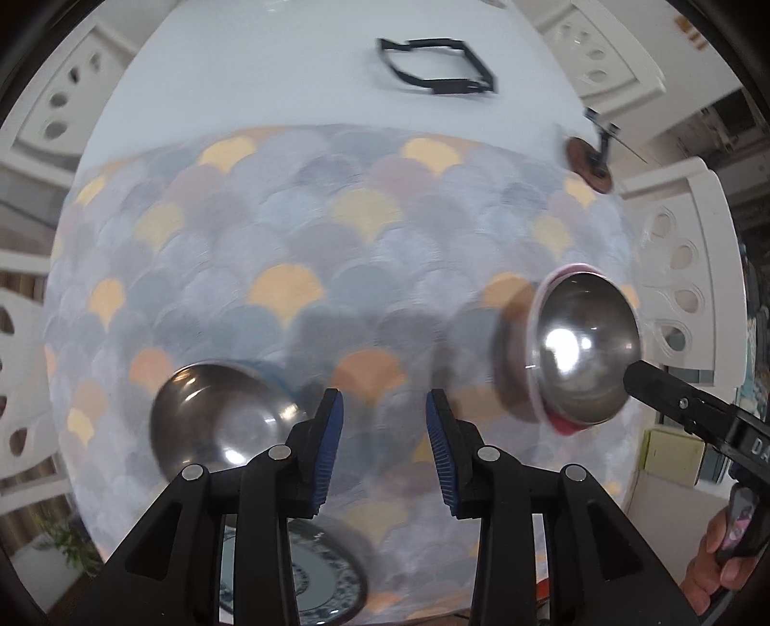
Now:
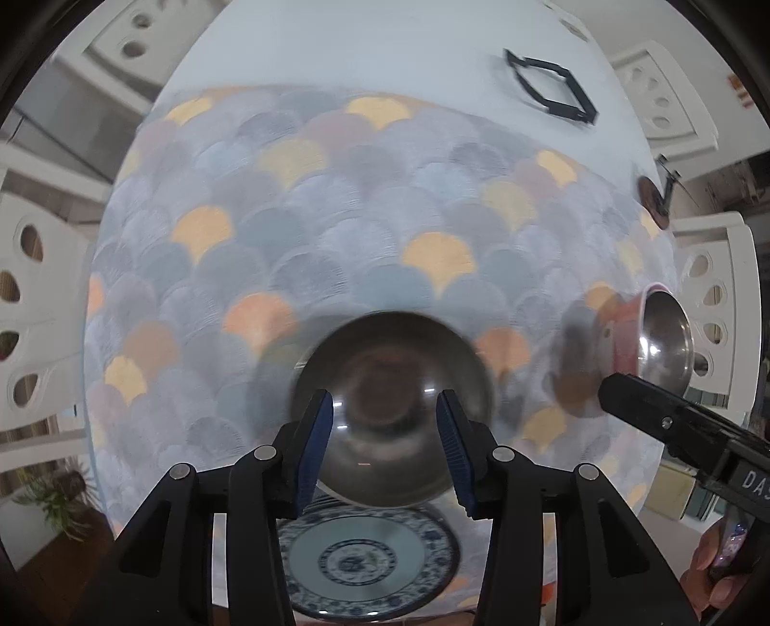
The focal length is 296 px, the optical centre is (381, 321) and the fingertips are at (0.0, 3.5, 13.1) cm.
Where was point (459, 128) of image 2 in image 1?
[308, 145]
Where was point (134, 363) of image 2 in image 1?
[83, 413]
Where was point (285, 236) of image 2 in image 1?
[158, 296]
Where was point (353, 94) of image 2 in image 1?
[208, 142]
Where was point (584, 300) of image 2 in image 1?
[480, 300]
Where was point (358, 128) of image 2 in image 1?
[209, 178]
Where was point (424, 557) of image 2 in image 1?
[333, 575]
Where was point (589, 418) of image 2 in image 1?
[509, 431]
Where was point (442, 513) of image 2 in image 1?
[329, 536]
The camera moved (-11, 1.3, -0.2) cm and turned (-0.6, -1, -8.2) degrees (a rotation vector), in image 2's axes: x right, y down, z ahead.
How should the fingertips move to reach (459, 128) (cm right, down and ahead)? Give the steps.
Same point in image 1: (308, 145)
Lens distortion: too large to triangulate
Estimated depth ≈ 22.2 cm
Right of the camera ≈ 7.1 cm
Down from the camera ≈ -17.7 cm
From the fingertips = (right, down, depth) - fingertips = (7.1, -17.7, 22.2) - (0.0, 3.5, 13.1) = (7.1, -21.2, 9.1) cm
If I closed now, would that point be between the fingertips? no
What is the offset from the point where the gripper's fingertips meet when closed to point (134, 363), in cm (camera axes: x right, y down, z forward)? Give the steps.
Same point in image 1: (83, 413)
Lens distortion: too large to triangulate
Estimated depth ≈ 18.0 cm
Right of the camera ≈ -20.6 cm
Down from the camera ≈ 3.5 cm
From the fingertips = (right, down, depth) - fingertips = (-20.6, 3.5, 18.0) - (0.0, 3.5, 13.1) = (-20.6, 0.0, 4.9) cm
If I closed now, would that point be between the fingertips? no
